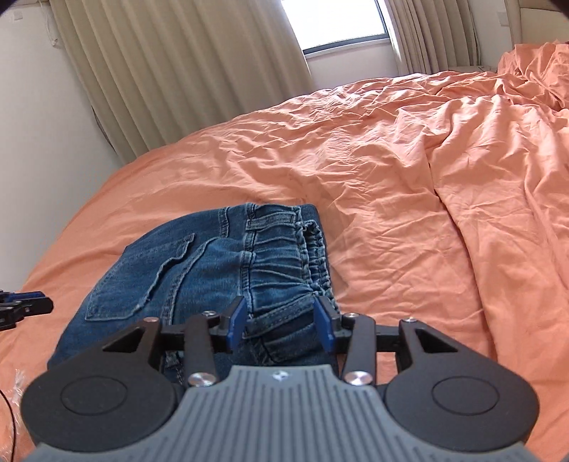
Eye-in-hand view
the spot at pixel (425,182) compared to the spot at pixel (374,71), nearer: The spot at pixel (425,182).
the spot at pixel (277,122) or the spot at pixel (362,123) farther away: The spot at pixel (277,122).
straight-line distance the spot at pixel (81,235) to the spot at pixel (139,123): 126.3 cm.
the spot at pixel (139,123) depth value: 147.1 cm.
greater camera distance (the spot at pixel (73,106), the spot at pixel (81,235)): The spot at pixel (73,106).
